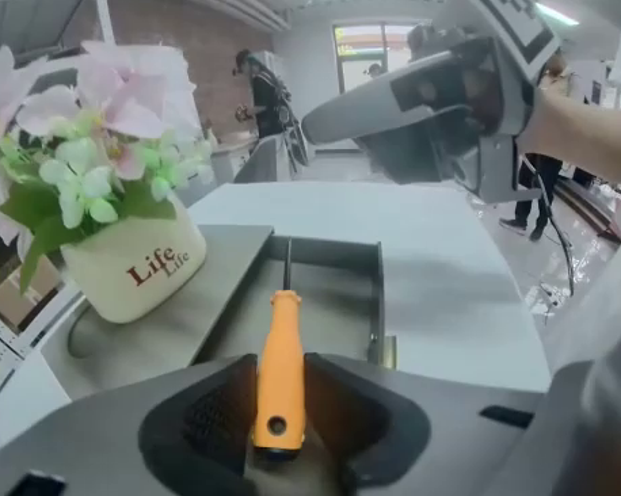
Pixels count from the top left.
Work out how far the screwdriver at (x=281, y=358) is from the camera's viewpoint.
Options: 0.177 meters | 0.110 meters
0.110 meters

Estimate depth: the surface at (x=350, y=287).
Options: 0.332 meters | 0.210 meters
0.210 meters

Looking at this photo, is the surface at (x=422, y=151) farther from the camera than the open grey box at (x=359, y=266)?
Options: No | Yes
No

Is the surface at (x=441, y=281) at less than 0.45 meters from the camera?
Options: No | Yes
Yes

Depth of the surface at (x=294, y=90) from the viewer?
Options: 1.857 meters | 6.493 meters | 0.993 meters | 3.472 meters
3.472 meters

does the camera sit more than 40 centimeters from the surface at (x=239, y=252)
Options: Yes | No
No

